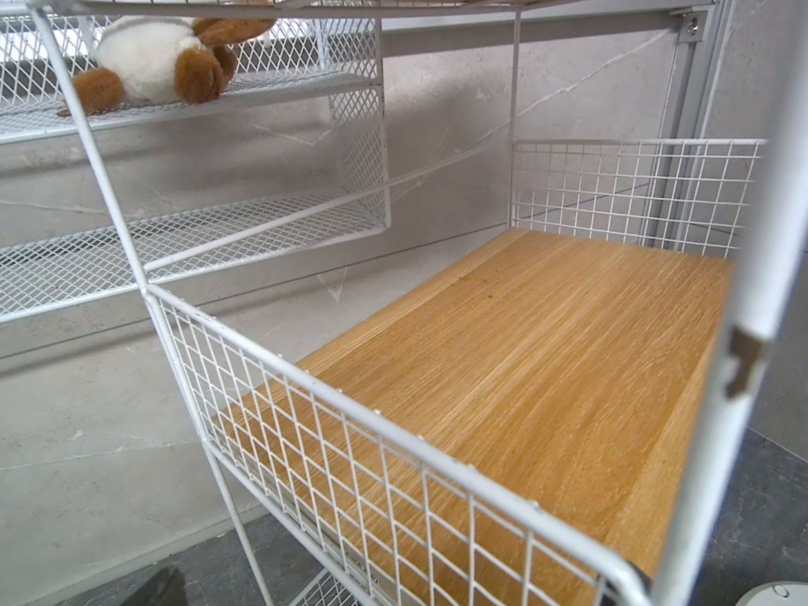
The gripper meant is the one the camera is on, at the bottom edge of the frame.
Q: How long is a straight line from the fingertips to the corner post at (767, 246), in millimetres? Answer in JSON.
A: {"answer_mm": 88}
